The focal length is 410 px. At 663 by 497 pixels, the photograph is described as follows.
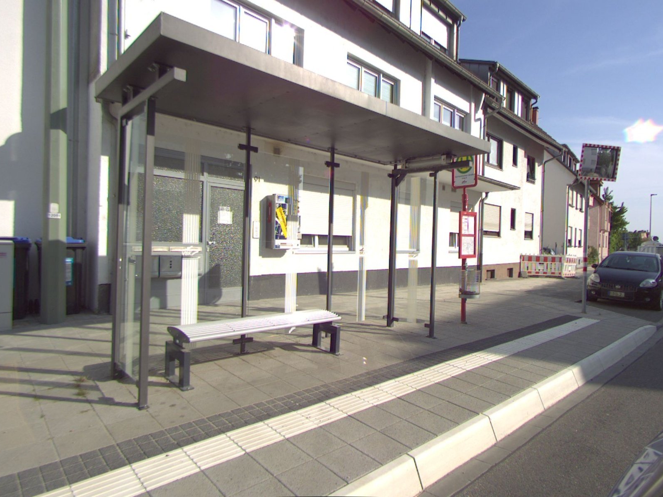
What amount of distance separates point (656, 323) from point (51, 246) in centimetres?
1023

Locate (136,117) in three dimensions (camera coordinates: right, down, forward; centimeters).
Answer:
(-167, -108, 351)

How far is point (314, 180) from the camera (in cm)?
905

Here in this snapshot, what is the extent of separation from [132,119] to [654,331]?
901 cm

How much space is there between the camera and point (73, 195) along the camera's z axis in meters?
6.33

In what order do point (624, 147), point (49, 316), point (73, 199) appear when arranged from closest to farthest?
point (49, 316) → point (73, 199) → point (624, 147)

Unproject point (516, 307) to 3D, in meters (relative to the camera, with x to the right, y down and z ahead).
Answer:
(3.82, 1.18, 8.53)

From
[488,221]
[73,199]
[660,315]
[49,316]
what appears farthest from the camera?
[488,221]

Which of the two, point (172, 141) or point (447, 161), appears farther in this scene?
point (172, 141)

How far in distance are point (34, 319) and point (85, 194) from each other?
209 centimetres

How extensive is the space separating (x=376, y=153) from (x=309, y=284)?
13.0 feet

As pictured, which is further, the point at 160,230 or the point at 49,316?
the point at 160,230

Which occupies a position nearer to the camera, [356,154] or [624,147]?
[356,154]

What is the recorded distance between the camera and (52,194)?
5202 mm

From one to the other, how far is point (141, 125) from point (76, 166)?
3470 mm

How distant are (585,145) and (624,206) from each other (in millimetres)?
58565

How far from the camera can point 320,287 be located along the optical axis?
915 centimetres

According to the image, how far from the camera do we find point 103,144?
5.85 m

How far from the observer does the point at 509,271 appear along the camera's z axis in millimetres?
18057

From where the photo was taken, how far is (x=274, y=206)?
25.9ft

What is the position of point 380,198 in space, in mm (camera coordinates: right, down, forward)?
(1255, -1245, 10667)

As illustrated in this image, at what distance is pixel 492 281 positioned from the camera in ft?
49.7

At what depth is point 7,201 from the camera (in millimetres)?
5944
